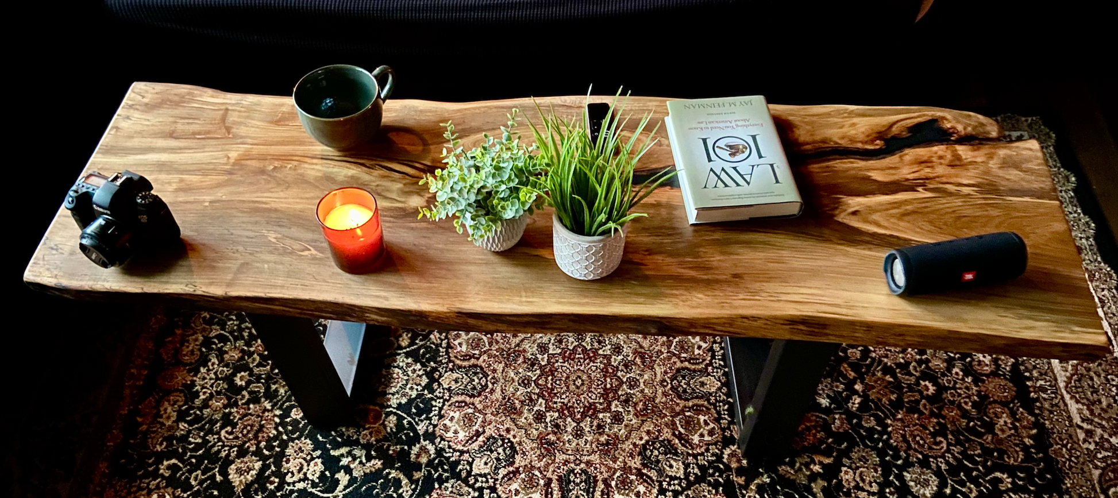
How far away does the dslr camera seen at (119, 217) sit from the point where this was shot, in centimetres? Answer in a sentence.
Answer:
The z-distance from the camera to the dslr camera seen at (119, 217) is 115.5 centimetres.
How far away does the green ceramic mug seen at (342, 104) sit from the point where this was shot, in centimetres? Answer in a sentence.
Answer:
The z-distance from the camera to the green ceramic mug seen at (342, 104) is 135.4 centimetres.
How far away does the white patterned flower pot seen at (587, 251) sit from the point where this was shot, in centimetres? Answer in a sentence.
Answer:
The z-distance from the camera to the white patterned flower pot seen at (587, 251) is 112.2 centimetres.
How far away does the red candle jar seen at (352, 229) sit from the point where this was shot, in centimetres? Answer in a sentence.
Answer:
The z-distance from the camera to the red candle jar seen at (352, 229) is 112.9 centimetres.
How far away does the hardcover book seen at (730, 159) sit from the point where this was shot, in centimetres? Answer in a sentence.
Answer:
The z-distance from the camera to the hardcover book seen at (730, 159) is 127.4 centimetres.
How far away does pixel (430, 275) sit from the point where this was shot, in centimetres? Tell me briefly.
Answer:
The z-distance from the camera to pixel (430, 275) is 118.5 centimetres.
